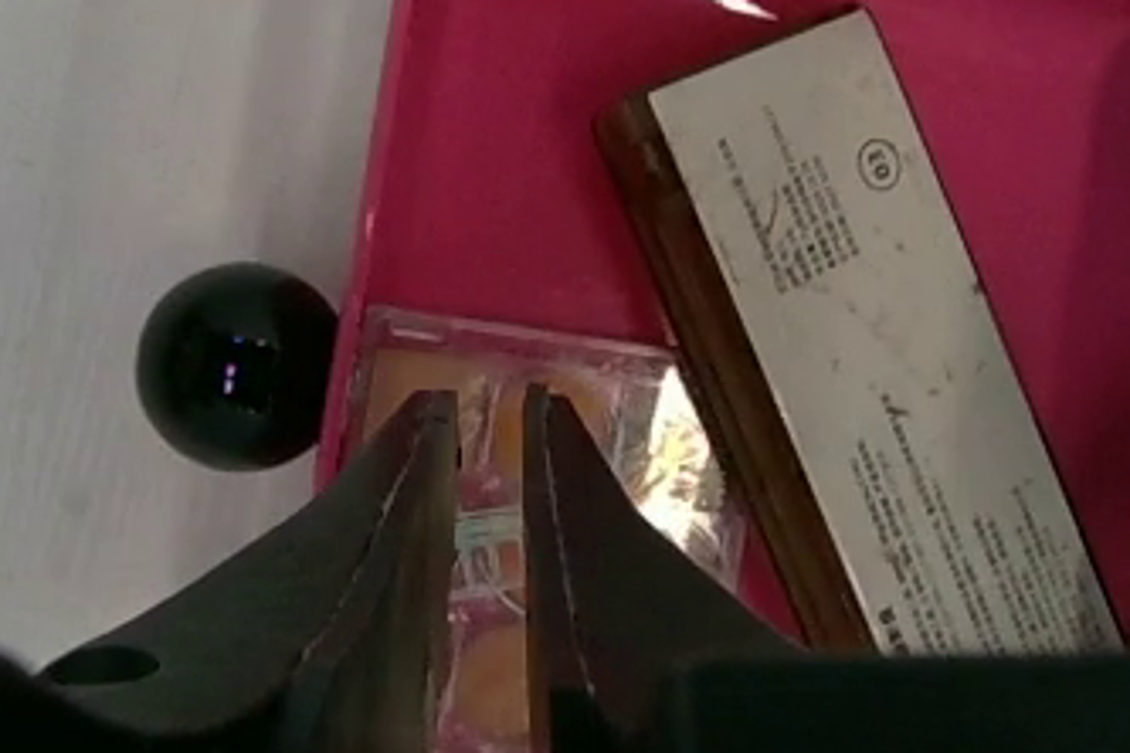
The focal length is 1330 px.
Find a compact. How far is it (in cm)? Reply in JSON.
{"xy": [867, 344], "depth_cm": 20.7}
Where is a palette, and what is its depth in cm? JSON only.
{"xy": [649, 459], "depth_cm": 21.3}
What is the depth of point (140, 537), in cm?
24.7
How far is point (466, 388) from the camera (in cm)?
20.7
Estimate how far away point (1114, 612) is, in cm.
21.6
